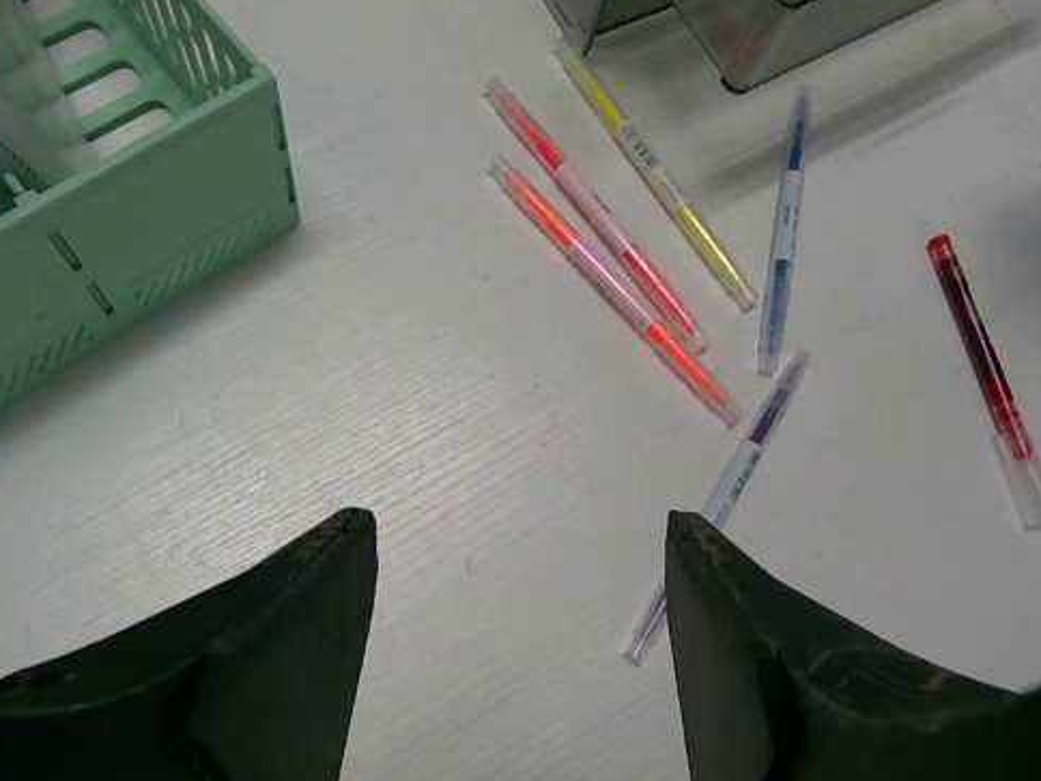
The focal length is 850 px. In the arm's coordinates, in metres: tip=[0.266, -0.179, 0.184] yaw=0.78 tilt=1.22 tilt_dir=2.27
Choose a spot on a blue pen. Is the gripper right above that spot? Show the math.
Blue pen: at (790, 188)
Spot straight below the gripper: (435, 628)
Error right in the picture ≈ 0.154 m
Error up in the picture ≈ 0.204 m
Picture right, in the arm's axes = (cos(yaw), sin(yaw)) = (cos(0.78), sin(0.78)) = (0.711, 0.703)
Picture up, in the arm's axes = (-sin(yaw), cos(yaw)) = (-0.703, 0.711)
Move = error right × picture right + error up × picture up = 0.154 × (0.711, 0.703) + 0.204 × (-0.703, 0.711) = (-0.034, 0.253) m
Goal = tip + move = (0.266, -0.179) + (-0.034, 0.253) = (0.232, 0.074) m
Distance to move = √((-0.034)² + 0.253²) = 0.255 m
Lined up (within 0.02 m)? 0.255 ≥ 0.02, so no
